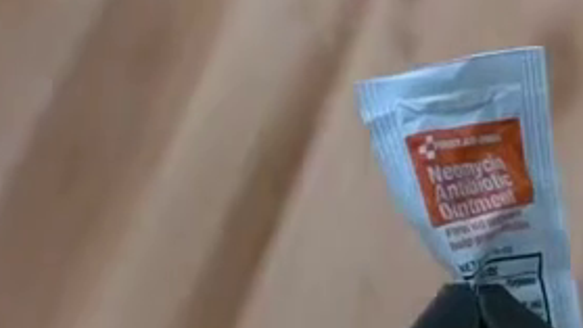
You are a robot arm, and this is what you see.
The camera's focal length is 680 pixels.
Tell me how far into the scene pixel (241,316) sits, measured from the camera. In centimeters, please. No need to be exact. 20
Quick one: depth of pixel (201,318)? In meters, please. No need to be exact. 0.20
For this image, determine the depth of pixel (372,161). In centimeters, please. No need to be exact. 21
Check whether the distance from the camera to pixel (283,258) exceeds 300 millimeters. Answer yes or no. no
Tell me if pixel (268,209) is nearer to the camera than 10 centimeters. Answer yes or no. no
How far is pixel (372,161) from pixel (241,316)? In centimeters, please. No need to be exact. 6
